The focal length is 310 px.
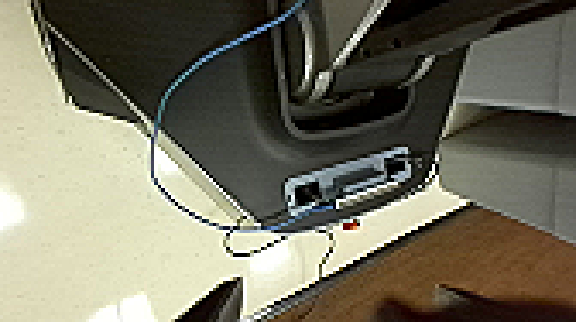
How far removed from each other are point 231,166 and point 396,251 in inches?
33.20

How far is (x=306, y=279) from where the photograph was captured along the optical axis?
3.007 ft

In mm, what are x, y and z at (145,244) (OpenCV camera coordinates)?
(-320, 190, 699)

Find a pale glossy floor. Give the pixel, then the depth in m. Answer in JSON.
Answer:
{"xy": [77, 196], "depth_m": 0.624}

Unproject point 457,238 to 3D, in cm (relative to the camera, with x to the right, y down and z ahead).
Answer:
(65.5, 29.9, 119.9)

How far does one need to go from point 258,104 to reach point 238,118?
30mm

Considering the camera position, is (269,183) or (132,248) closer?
(269,183)

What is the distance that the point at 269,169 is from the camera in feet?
1.32

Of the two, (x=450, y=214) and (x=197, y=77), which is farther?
(x=450, y=214)

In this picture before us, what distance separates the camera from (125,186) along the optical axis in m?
0.65

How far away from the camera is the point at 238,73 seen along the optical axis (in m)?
0.37

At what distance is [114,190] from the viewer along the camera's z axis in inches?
25.52

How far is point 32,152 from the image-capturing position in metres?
0.58

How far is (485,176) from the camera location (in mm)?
921

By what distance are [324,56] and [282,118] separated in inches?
3.37

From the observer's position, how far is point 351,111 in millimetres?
490

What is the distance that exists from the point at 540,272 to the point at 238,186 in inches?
71.22

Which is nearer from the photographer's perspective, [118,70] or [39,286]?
[118,70]
